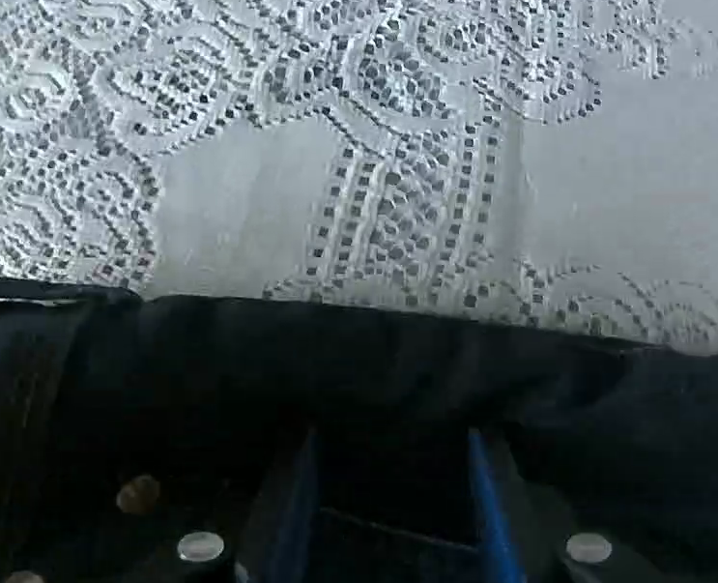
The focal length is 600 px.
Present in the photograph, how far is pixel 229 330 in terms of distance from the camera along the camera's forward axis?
13.2 cm

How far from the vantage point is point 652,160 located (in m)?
0.16

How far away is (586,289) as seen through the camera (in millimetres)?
145

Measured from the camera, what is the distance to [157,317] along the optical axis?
13.4cm

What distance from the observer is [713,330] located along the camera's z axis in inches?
5.47

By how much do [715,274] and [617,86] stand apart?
0.215ft

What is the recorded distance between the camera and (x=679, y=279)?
0.14 metres

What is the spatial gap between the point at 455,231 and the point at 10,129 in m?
0.14

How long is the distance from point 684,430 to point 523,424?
43 millimetres

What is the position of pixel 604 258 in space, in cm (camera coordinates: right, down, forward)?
(6.4, -0.9, 14.8)

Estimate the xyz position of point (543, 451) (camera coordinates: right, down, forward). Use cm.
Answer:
(4.0, 3.5, 12.3)

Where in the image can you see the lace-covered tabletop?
(580, 134)

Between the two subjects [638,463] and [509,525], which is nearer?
[509,525]

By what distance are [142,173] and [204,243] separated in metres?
0.03

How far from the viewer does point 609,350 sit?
0.437 feet

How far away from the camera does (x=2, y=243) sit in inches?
5.95

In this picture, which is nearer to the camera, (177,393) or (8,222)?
(177,393)

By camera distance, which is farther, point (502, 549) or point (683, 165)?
point (683, 165)

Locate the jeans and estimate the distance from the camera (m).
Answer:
(0, 453), 0.112 m
